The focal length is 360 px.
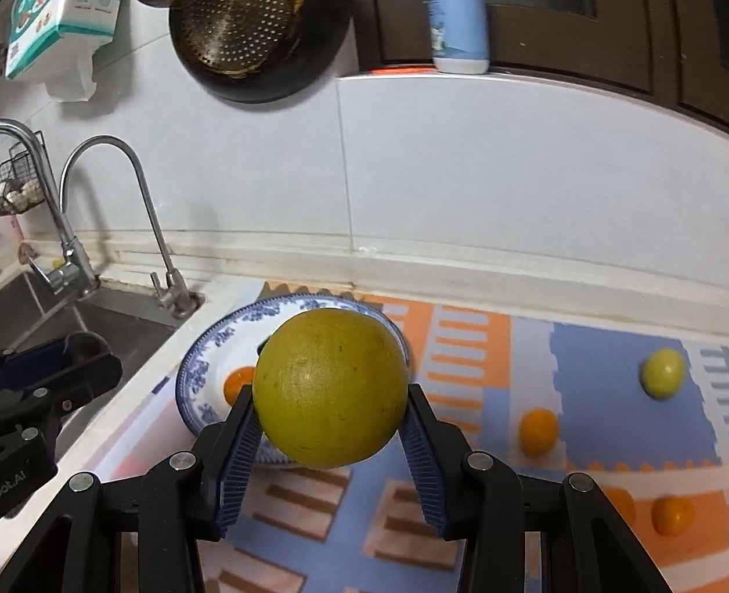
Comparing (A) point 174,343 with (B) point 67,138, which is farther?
(B) point 67,138

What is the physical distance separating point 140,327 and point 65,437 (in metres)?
0.20

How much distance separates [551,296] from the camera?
1.212 ft

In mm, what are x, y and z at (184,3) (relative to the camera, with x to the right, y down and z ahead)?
(-180, -312, 246)

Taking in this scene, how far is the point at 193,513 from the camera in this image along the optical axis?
0.06 meters

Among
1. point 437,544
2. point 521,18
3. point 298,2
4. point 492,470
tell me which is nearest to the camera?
point 492,470

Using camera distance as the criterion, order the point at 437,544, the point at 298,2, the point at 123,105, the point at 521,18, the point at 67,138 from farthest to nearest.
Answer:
1. the point at 67,138
2. the point at 123,105
3. the point at 521,18
4. the point at 298,2
5. the point at 437,544

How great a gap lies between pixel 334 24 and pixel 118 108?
36.5cm

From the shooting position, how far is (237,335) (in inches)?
14.15

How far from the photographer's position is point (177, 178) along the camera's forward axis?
1.440 ft

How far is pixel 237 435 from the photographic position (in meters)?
0.08

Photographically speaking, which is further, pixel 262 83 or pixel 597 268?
pixel 597 268

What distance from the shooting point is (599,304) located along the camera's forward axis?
0.35 m

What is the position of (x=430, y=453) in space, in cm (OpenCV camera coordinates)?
(1.6, 3.7, 7.9)

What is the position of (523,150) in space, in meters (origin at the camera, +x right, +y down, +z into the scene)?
(0.159, -0.142, 0.308)

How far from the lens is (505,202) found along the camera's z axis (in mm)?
345

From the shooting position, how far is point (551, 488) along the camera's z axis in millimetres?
68

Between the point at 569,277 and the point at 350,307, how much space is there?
25.0 centimetres

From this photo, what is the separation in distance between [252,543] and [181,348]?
24.1cm

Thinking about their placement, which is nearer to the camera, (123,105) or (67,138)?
(123,105)

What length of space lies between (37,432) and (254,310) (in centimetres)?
31.7

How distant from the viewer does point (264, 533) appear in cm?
19.5

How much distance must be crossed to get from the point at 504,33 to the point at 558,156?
0.15m
